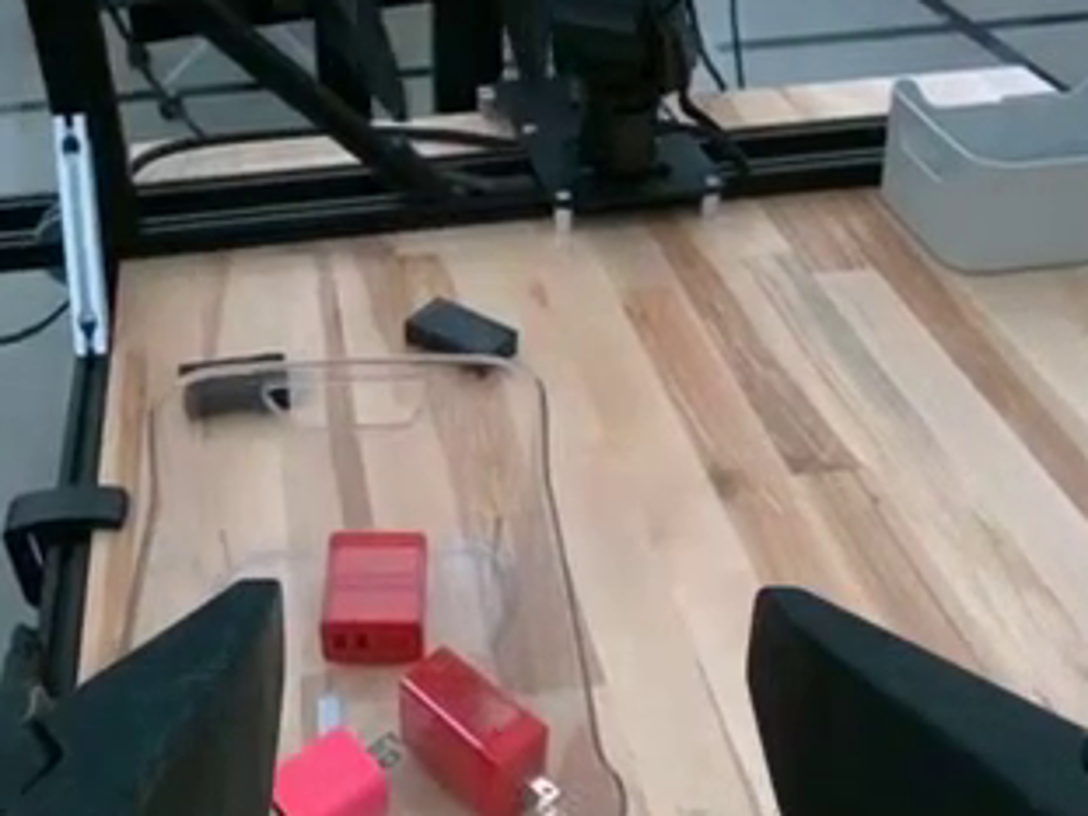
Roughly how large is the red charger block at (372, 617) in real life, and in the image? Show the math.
True size ≈ 6.0 cm
Edge pixels: (372, 534), (372, 663)
Size in the image = 663 - 534 = 129 px
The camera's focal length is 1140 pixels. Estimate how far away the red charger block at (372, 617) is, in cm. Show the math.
Depth = focal length · true size / size in the image = 1140 · 6.0 / 129 = 53.0 cm
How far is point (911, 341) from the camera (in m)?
0.690
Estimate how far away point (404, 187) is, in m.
0.795
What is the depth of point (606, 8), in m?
0.722
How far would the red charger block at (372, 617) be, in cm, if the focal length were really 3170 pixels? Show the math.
Depth = focal length · true size / size in the image = 3170 · 6.0 / 129 = 147.4 cm
